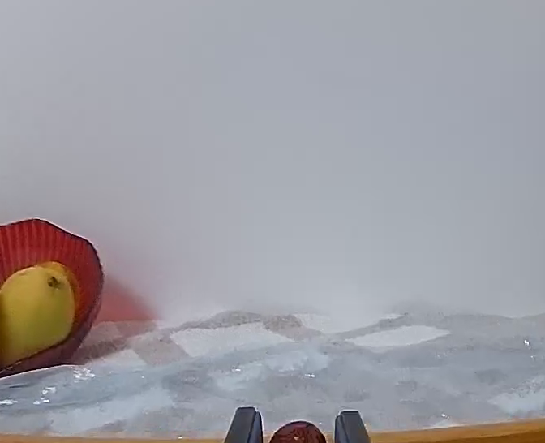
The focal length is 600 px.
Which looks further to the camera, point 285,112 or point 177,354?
point 285,112

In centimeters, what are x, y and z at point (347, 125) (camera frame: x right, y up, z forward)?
(7.5, 9.8, 60.3)

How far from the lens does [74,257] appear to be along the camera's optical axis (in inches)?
23.69

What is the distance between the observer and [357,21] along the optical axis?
1.903ft

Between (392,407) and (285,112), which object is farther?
(285,112)

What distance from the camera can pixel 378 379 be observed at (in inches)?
16.50

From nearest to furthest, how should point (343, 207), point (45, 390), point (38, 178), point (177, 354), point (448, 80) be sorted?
point (45, 390)
point (177, 354)
point (448, 80)
point (343, 207)
point (38, 178)

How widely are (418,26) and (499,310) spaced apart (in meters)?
0.307

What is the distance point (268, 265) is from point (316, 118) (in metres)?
0.164

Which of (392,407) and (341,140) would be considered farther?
(341,140)

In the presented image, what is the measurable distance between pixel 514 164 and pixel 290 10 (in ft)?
0.899

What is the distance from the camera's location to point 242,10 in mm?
600

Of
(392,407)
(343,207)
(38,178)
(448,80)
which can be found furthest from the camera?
(38,178)

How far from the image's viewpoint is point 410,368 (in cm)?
42.8

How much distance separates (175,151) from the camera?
644 millimetres

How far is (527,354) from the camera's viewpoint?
426mm

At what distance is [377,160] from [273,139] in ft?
0.355

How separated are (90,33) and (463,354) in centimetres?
51.0

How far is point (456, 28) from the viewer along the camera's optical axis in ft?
1.843

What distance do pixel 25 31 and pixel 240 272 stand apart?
38.3 cm

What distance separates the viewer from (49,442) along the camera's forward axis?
318mm

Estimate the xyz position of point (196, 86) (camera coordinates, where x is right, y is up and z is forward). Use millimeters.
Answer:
(-80, 143, 626)

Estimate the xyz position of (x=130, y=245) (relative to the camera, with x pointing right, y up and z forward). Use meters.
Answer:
(-0.162, -0.026, 0.677)
